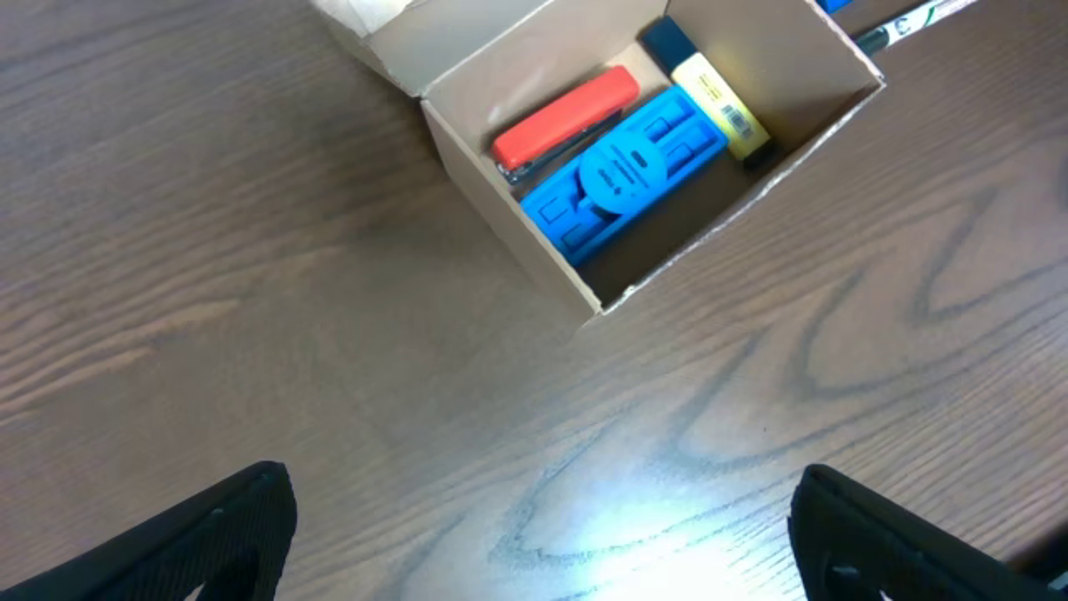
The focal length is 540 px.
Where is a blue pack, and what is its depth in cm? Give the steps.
Location: (658, 147)
Endpoints: (598, 140), (650, 205)
Size in pixels = √((650 - 598)² + (205 - 140)²) = 83 px
Real size ≈ 5.2 cm
Distance from the camera = focal length × real size / size in pixels = 540 × 5.2 / 83 = 33.8 cm
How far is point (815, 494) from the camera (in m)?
0.09
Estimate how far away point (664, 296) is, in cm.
35.2
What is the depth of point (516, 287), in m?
0.35
